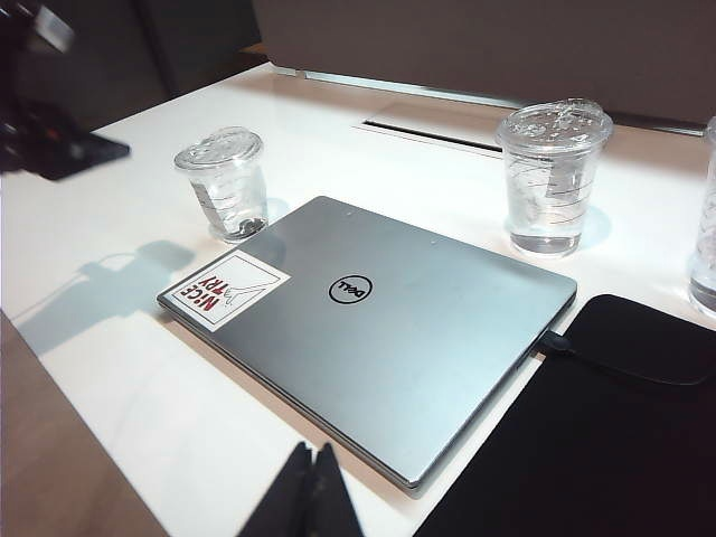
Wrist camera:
How far do the fingertips need to slide left or right to match up with the laptop at [382, 323]? In inches, please.
0.7 inches right, roughly.
How far forward until the jaws are level with the white sticker at [235, 282]? In inches, please.
Roughly 13.9 inches.
Quick one: depth of the laptop at [382, 323]? In inches, please.
Close to 16.6 inches.
For alignment with the white sticker at [235, 282], would you move the gripper left or right?
Looks like left.
